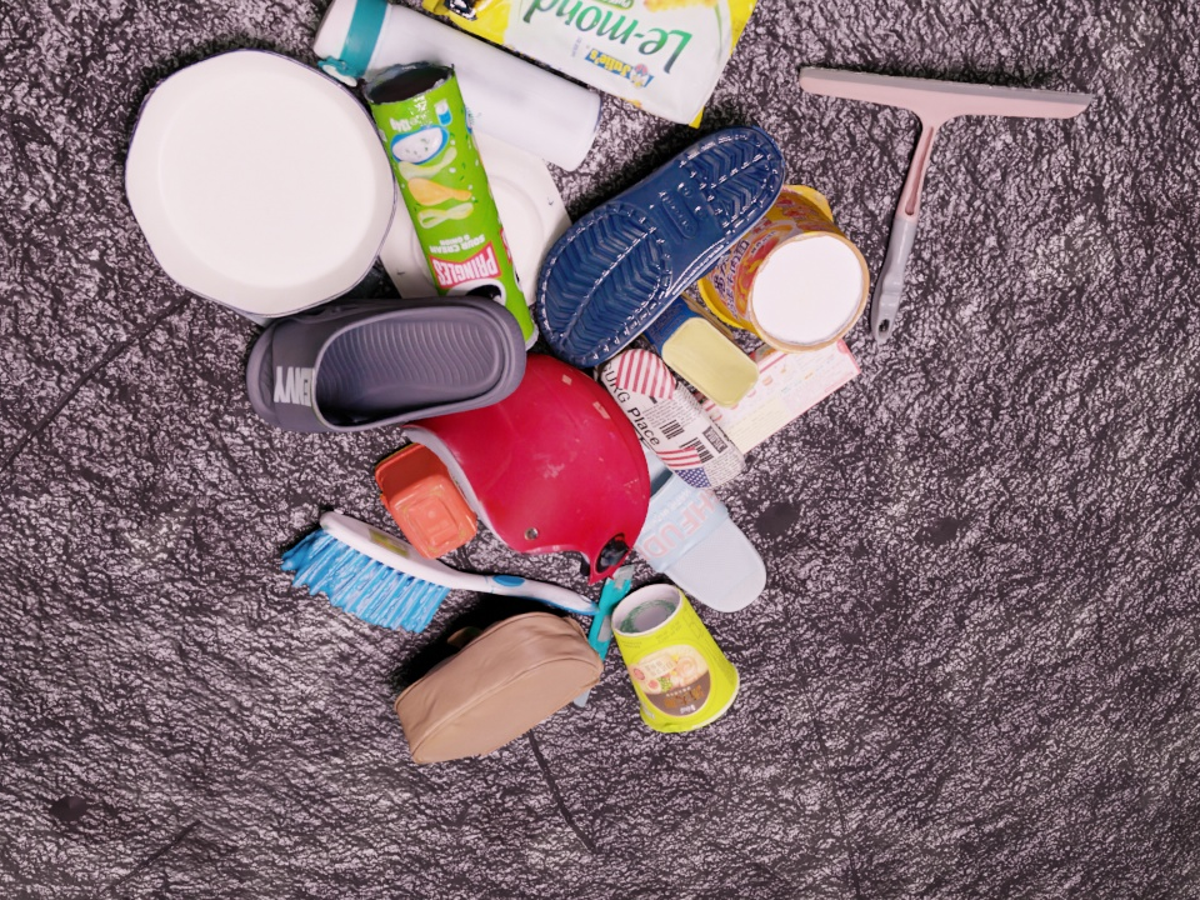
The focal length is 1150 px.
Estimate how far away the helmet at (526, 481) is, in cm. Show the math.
Edges: (450, 414), (599, 581)
Physical span across the line of sight ≈ 19.5 cm
Span in the image = √((599 − 450)² + (581 − 414)²) = 224 px
Distance = focal length × physical span ÷ span in the image = 1150 × 19.5 ÷ 224 = 100.1 cm
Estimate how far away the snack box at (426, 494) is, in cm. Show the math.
Edges: (395, 451), (455, 549)
Physical span across the line of sight ≈ 10.6 cm
Span in the image = √((455 − 395)² + (549 − 451)²) = 115 px
Distance = focal length × physical span ÷ span in the image = 1150 × 10.6 ÷ 115 = 106.0 cm
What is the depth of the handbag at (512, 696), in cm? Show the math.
Edges: (406, 743), (582, 629)
Physical span across the line of sight ≈ 20.8 cm
Span in the image = √((582 − 406)² + (743 − 629)²) = 210 px
Distance = focal length × physical span ÷ span in the image = 1150 × 20.8 ÷ 210 = 113.9 cm
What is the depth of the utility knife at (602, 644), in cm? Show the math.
Edges: (626, 565), (575, 705)
Physical span across the line of sight ≈ 15.7 cm
Span in the image = √((626 − 575)² + (705 − 565)²) = 149 px
Distance = focal length × physical span ÷ span in the image = 1150 × 15.7 ÷ 149 = 121.2 cm
